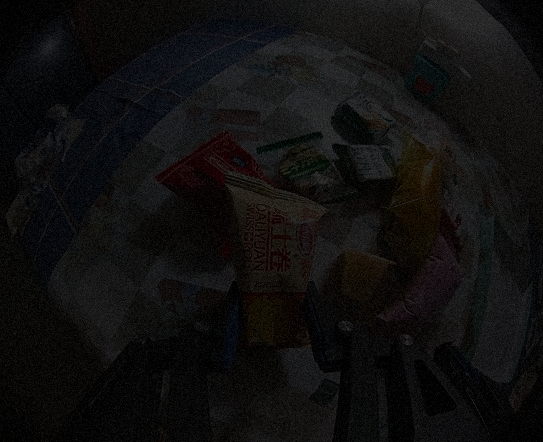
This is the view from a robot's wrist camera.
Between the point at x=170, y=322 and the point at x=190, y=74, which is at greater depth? The point at x=190, y=74 is the farther one.
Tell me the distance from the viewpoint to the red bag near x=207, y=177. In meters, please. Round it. 0.14 metres.
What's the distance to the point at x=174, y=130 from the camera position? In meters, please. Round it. I'd estimate 0.20 metres.
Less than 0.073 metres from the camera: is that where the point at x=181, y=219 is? no
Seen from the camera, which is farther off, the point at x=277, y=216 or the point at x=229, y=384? The more distant is the point at x=229, y=384.
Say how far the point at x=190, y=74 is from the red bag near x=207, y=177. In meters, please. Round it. Somewhere around 0.24 metres.
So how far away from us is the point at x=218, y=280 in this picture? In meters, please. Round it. I'd say 0.16 metres.
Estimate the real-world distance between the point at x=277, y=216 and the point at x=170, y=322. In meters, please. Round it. Approximately 0.13 metres.
